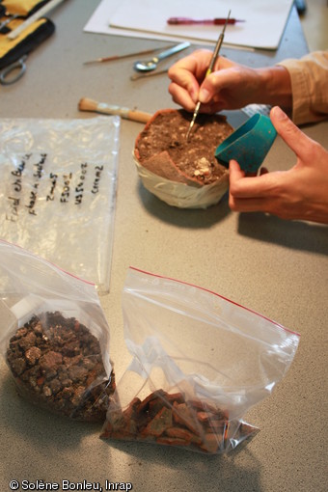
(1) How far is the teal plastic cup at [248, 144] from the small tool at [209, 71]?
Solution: about 133 mm
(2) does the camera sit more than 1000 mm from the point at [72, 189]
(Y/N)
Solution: N
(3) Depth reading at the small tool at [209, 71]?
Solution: about 701 mm
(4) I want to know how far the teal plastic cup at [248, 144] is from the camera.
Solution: about 613 mm
